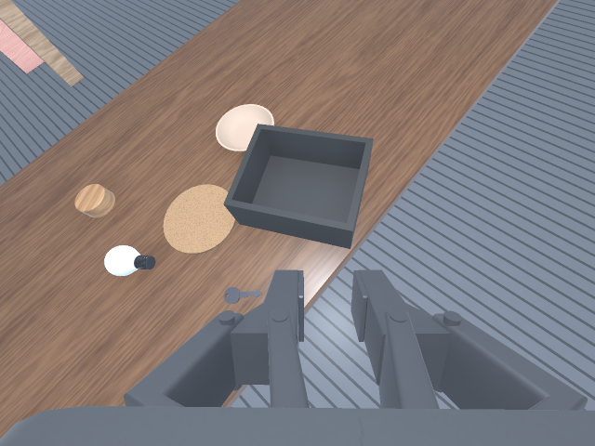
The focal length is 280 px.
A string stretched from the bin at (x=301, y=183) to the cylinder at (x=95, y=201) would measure 28.4cm.
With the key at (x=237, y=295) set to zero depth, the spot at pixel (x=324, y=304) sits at 68.2cm.
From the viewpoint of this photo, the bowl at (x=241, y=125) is 42.3cm away.
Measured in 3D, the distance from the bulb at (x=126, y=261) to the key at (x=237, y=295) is 13.7cm.
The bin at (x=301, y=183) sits 36.8cm from the camera.
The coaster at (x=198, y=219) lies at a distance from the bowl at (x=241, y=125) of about 16.2cm.
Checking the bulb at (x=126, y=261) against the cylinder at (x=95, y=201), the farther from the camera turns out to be the cylinder.
